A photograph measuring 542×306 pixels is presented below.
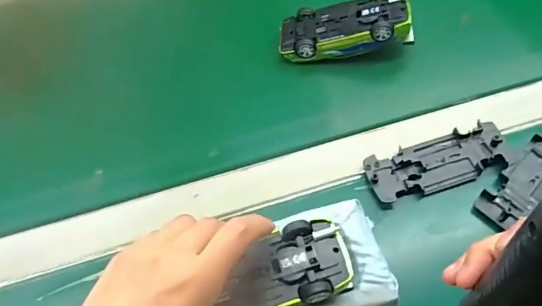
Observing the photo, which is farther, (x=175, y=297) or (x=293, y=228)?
(x=293, y=228)

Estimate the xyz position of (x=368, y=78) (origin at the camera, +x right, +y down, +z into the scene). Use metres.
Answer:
(0.108, -0.081, 0.498)

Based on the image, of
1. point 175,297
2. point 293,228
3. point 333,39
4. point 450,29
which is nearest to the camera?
point 175,297

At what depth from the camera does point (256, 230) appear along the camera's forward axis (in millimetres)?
277

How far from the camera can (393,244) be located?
358 mm

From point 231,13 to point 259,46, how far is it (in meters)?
0.050

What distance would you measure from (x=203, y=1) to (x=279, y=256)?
0.337 m

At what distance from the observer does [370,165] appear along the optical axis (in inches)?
15.29

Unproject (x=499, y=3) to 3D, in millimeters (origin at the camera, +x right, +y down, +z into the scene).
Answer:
(251, -163, 488)

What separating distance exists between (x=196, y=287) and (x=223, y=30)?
35.2 cm

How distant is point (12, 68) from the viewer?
0.484 meters

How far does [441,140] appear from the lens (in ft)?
1.307

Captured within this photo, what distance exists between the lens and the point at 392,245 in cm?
35.7

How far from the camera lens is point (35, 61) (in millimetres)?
490

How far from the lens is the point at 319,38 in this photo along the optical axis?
1.483 ft

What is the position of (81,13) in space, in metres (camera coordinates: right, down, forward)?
(-0.195, -0.144, 0.495)

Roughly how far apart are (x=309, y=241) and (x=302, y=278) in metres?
0.026

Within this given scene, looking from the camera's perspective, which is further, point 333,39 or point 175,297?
point 333,39

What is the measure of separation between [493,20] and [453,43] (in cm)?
4.9

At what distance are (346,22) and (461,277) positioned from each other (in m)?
0.284

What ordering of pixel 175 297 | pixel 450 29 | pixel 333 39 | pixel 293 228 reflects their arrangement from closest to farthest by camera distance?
pixel 175 297
pixel 293 228
pixel 333 39
pixel 450 29

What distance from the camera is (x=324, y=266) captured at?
30.8 centimetres
